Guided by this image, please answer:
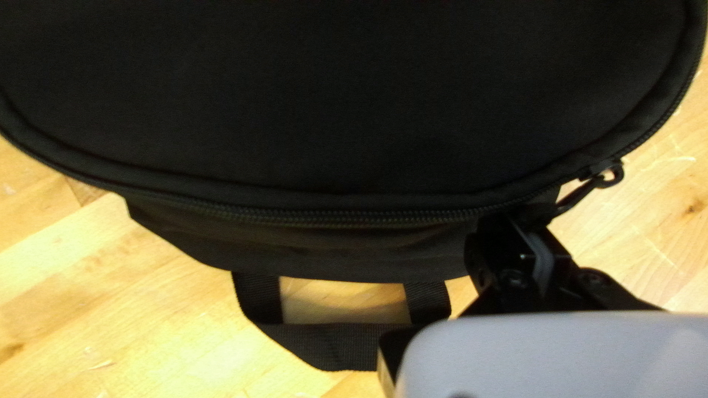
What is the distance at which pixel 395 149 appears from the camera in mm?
128

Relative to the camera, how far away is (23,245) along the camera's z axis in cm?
22.0

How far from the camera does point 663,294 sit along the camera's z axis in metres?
0.258

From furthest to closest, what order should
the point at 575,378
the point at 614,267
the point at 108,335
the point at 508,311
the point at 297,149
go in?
the point at 614,267 → the point at 108,335 → the point at 297,149 → the point at 508,311 → the point at 575,378

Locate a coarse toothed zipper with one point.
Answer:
[310,215]

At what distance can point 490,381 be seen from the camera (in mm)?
69

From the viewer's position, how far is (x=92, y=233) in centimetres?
22.6

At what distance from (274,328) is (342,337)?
0.127 ft

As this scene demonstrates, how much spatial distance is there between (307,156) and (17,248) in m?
0.202

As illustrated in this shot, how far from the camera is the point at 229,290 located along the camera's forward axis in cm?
22.6

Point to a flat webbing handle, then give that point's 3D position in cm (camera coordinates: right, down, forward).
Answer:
(339, 346), at (-0.7, 7.8, 21.5)

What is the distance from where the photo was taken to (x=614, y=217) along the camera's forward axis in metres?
0.268

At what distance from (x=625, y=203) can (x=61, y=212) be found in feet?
1.198

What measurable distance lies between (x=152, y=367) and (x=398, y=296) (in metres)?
0.144

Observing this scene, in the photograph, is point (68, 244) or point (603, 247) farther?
point (603, 247)

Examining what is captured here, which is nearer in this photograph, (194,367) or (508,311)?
(508,311)

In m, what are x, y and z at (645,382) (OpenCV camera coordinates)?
(0.051, 0.031, 0.067)

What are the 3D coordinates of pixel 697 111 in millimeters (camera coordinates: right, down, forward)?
(266, -73, 297)

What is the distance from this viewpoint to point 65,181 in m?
0.232
